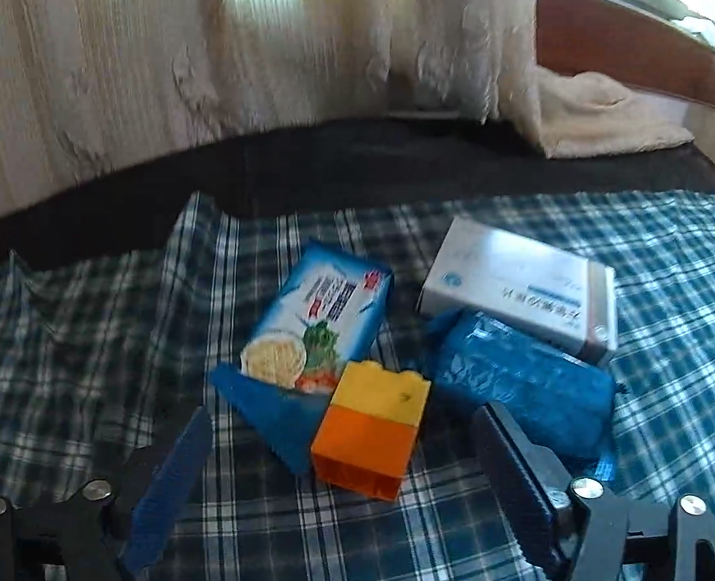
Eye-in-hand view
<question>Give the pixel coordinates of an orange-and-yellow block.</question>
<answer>(372,437)</answer>
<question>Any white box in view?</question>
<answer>Yes.</answer>
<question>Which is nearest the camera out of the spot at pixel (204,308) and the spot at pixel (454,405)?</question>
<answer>The spot at pixel (454,405).</answer>
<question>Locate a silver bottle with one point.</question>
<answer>Not in this picture.</answer>
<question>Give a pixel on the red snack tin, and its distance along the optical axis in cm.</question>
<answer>Not in view.</answer>
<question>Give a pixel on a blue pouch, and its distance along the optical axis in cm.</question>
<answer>(523,391), 14.9 cm</answer>
